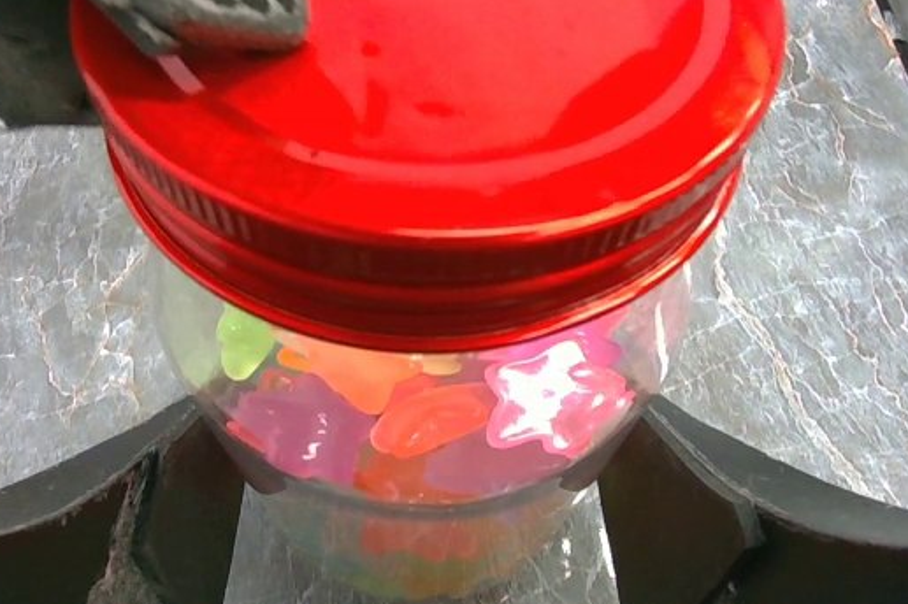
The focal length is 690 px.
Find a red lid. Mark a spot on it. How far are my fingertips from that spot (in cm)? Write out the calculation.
Where the fingertips would meet: at (426, 382), depth ≈ 14.9 cm
Red lid: at (496, 144), depth ≈ 4.9 cm
Forward = object depth - fingertip depth = 4.9 - 14.9 = -10.0 cm
Right of the fingertips ≈ 0.6 cm
Down from the fingertips ≈ -2.9 cm
Distance = √(forward² + right² + down²) = √((-10.0)² + 0.6² + (-2.9)²) = 10.4 cm
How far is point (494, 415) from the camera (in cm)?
7.3
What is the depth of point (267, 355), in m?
0.072
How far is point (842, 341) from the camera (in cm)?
18.2
